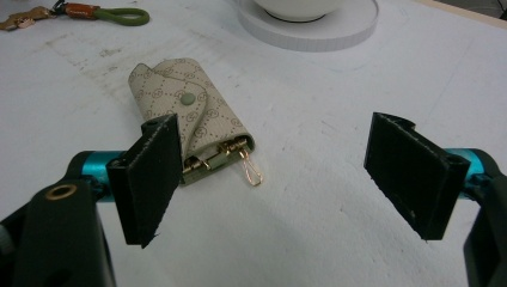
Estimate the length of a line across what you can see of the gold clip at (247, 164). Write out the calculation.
Actual size: about 2.8 cm
Edge pixels: (240, 149), (258, 184)
Apparent size = sqrt((258 - 240)^2 + (184 - 149)^2) = 39 px
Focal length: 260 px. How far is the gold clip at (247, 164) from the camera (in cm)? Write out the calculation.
Depth = focal length * actual size / apparent size = 260 * 2.8 / 39 = 18.7 cm
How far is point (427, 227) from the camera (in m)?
0.079
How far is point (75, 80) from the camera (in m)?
0.241
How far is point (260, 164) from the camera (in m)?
0.185
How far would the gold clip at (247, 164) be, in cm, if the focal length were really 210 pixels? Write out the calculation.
Depth = focal length * actual size / apparent size = 210 * 2.8 / 39 = 15.1 cm
